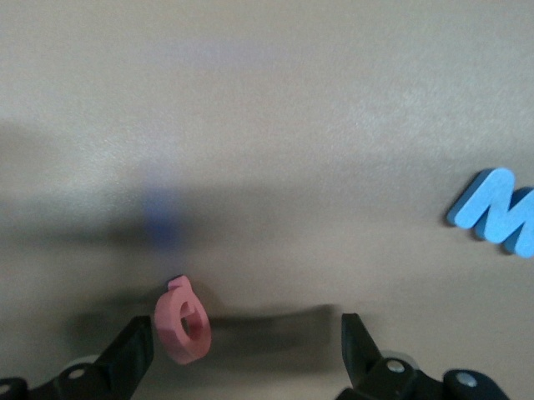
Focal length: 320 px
In this camera frame, is the small blue letter above or below where the gripper is pointing, i.e. should it move up or down?
[A] down [B] up
Answer:
[B]
For alignment with the small blue letter, what lateral step should the arm take?
[A] left 11.2 cm [B] right 11.2 cm
Answer:
[B]
